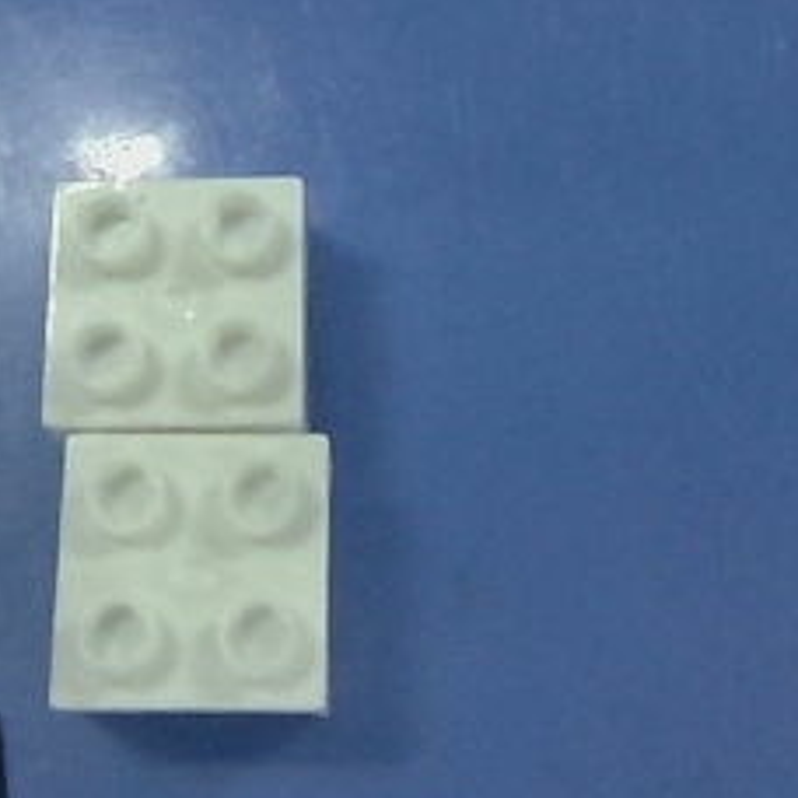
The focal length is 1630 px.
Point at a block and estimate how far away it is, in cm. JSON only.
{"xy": [190, 589], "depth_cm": 19.0}
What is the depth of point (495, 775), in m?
0.20
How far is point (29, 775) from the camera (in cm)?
20.1
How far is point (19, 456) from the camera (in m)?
0.21
